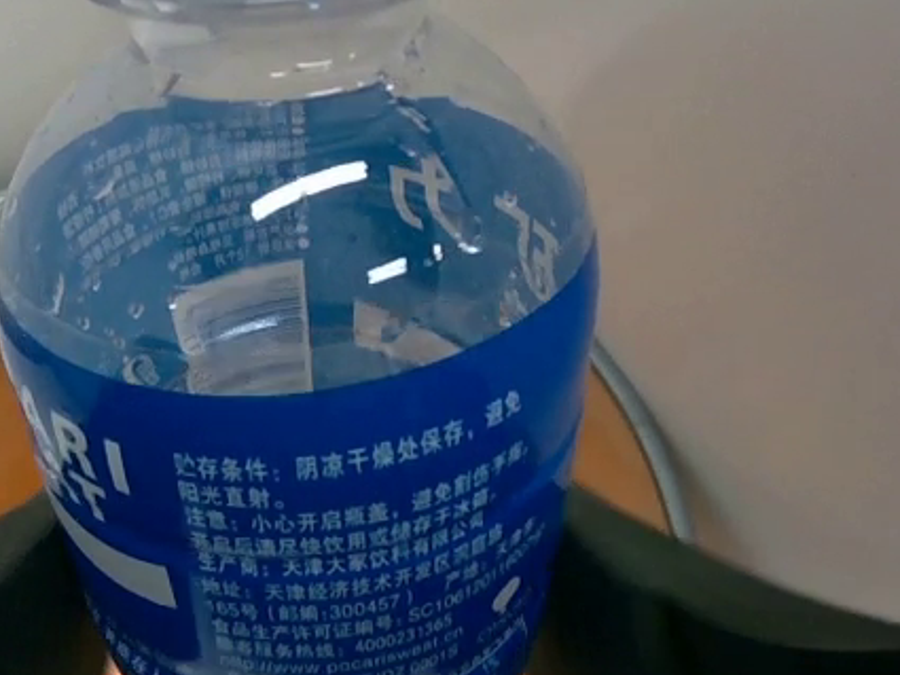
How far is the fingertip position from the blue-labelled bottle at [295, 396]?
[A] 40 millimeters
[B] 74 millimeters
[C] 12 millimeters
[D] 22 millimeters
[B] 74 millimeters
